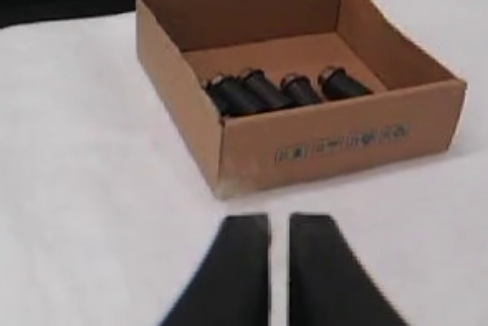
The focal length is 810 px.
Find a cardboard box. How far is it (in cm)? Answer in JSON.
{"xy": [344, 144], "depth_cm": 44.8}
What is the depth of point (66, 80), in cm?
50.8
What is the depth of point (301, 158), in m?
0.439
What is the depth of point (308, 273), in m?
0.096
